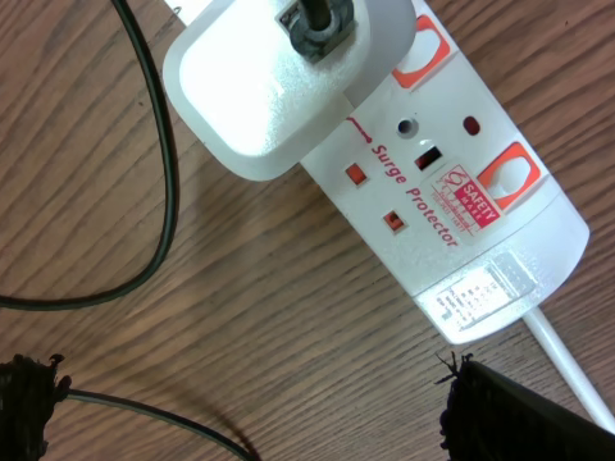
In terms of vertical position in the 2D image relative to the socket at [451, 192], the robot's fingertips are further down.
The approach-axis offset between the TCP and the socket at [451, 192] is 6.6cm.
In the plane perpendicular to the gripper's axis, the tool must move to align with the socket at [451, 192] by 6.9cm right and 2.3cm up.
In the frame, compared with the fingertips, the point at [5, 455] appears lower.
